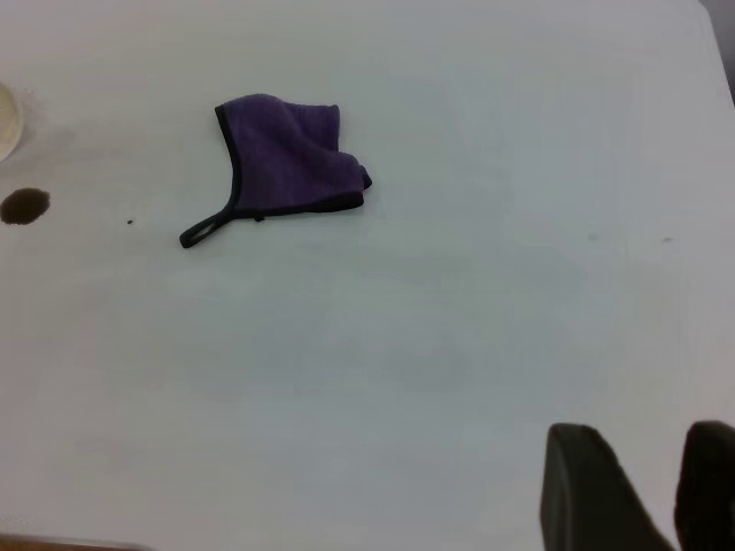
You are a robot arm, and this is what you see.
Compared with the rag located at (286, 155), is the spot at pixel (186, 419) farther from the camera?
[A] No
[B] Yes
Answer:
[A]
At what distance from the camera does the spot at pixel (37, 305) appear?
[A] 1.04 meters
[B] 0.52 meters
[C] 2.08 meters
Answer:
[B]
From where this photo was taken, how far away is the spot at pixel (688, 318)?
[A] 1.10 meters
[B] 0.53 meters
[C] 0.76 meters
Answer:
[B]
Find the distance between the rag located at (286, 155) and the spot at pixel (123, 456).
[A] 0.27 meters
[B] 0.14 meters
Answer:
[A]
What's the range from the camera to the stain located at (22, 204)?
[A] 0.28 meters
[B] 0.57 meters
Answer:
[B]
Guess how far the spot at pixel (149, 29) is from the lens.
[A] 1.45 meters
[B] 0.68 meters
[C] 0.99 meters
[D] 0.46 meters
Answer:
[B]
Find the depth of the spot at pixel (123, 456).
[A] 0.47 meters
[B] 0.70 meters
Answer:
[A]
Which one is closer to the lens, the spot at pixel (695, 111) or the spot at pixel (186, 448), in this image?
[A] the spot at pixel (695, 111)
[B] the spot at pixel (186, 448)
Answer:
[B]
